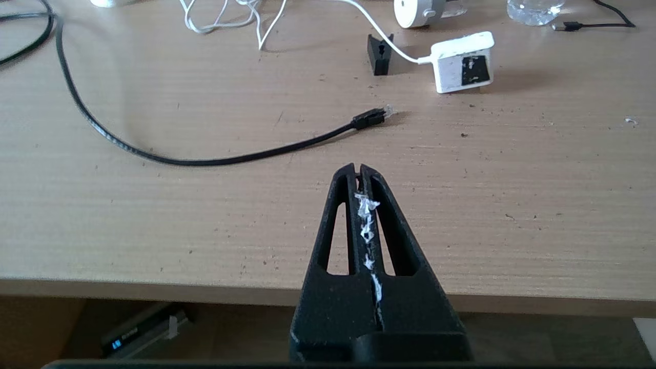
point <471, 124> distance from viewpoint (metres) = 0.348
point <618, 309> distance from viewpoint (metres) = 0.246
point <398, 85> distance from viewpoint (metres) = 0.387
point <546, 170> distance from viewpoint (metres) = 0.310
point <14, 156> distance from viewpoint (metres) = 0.330
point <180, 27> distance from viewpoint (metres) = 0.470
